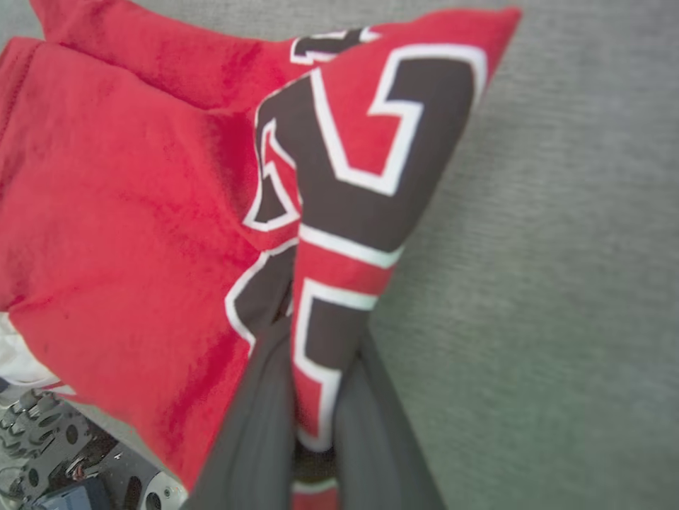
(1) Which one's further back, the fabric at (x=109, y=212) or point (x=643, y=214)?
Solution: The fabric at (x=109, y=212)
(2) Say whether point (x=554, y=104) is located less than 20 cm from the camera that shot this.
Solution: Yes
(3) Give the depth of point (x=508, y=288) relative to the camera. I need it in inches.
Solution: 4.3 in
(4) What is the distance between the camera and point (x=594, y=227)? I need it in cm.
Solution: 10.5 cm
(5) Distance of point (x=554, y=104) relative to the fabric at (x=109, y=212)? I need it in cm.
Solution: 16.1 cm
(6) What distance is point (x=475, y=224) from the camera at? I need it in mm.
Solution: 113 mm
